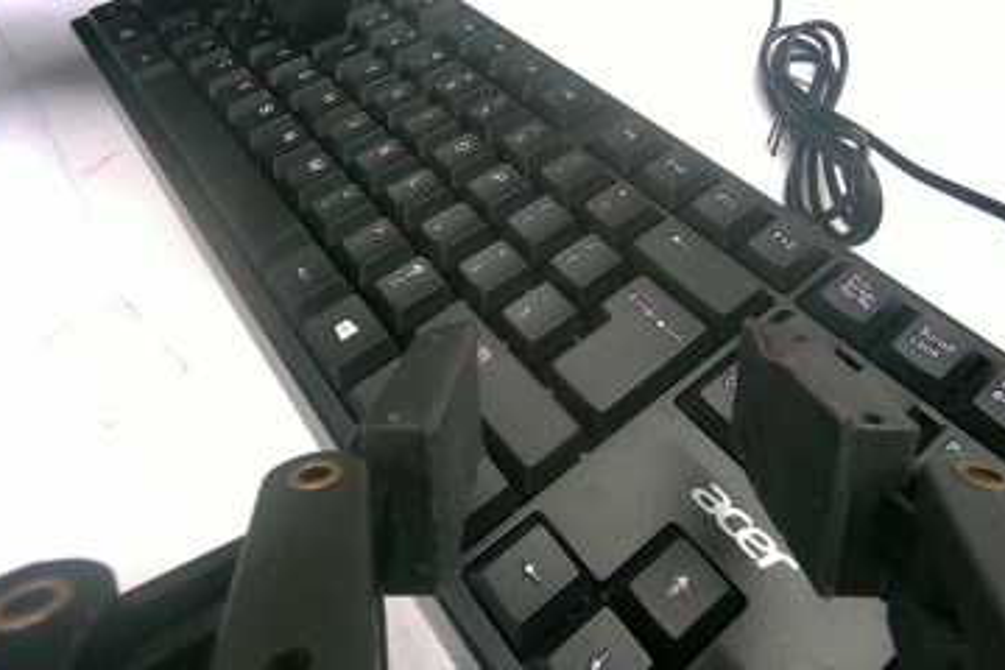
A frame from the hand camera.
For the Ctrl key near <529, 582>, is its width over 3 centimeters? True or false?

false

Guess how far the Ctrl key near <529, 582> is from the lens. Measure in centimeters.

11.0

